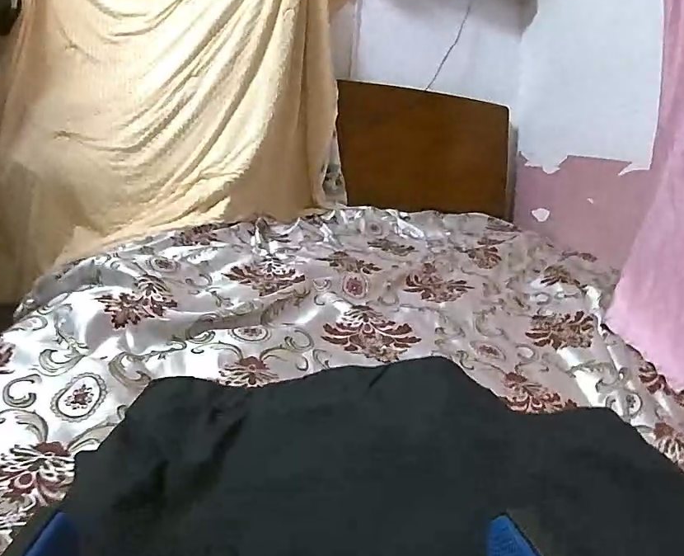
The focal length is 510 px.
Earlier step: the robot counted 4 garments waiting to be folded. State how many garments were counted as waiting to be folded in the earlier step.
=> The earlier step counted 4 garments waiting to be folded.
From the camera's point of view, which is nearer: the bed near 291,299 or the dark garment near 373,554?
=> the dark garment
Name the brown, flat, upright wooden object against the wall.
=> Bed headboard
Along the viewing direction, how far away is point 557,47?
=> ~167.7 cm
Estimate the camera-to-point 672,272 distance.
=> ~92.9 cm
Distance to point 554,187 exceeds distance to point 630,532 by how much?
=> ~148.5 cm
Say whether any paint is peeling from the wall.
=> Yes, paint is peeling.
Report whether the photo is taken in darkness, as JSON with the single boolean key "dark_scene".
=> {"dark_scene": false}
